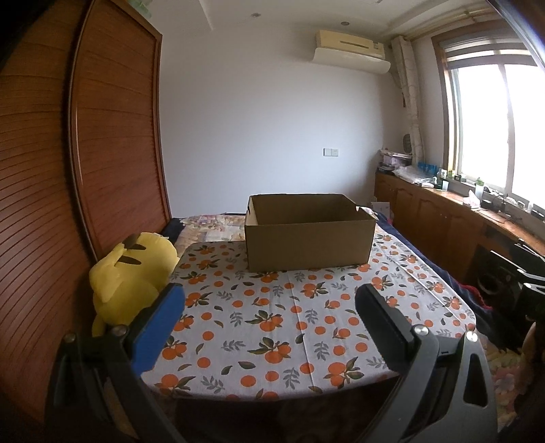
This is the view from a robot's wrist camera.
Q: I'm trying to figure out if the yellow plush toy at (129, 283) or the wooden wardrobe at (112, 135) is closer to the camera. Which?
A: The yellow plush toy
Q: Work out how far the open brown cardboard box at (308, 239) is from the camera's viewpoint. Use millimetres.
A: 456 mm
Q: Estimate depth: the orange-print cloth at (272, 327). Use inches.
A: 13.1 in
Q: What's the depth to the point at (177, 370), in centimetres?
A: 23.6 cm
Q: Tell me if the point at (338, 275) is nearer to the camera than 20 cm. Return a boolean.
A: False
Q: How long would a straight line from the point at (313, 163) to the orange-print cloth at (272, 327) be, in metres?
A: 2.087 m
